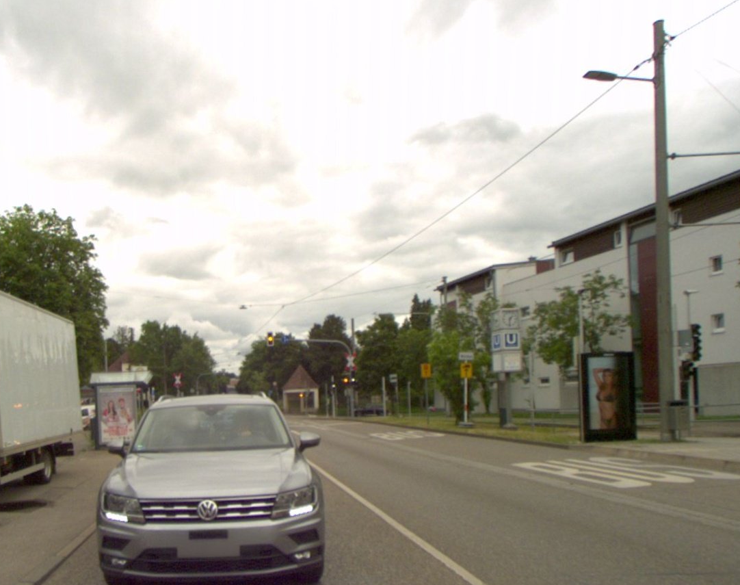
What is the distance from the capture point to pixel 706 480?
1200cm

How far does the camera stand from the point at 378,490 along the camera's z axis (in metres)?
11.0

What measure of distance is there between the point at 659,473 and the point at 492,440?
877 cm

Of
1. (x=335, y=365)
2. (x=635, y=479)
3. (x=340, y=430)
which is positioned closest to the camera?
(x=635, y=479)

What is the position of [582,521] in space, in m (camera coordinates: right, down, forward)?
(2.73, 3.07, 8.77)

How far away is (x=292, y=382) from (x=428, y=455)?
60.9 meters

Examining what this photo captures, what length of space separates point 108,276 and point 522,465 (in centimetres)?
4268

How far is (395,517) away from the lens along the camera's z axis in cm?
846

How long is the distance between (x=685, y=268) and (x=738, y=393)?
6691 mm

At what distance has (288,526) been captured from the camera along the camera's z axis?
4.62 meters

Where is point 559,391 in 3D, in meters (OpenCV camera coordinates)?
(11.83, 6.75, 44.37)

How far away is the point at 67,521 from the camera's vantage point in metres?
7.79

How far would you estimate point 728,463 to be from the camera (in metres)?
12.9

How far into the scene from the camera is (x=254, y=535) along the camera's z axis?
416 cm

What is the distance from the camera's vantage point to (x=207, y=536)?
158 inches

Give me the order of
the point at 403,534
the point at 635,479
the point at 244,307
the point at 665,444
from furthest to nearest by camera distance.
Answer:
the point at 244,307 > the point at 665,444 > the point at 635,479 > the point at 403,534

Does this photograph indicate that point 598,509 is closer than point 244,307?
Yes

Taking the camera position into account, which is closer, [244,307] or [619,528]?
[619,528]

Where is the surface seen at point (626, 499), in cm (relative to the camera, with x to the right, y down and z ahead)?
(387, 328, 1051)

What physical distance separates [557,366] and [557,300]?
14.2 ft

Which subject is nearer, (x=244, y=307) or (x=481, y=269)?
(x=244, y=307)

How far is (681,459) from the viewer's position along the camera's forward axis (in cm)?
1371

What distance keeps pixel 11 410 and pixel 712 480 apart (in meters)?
11.9
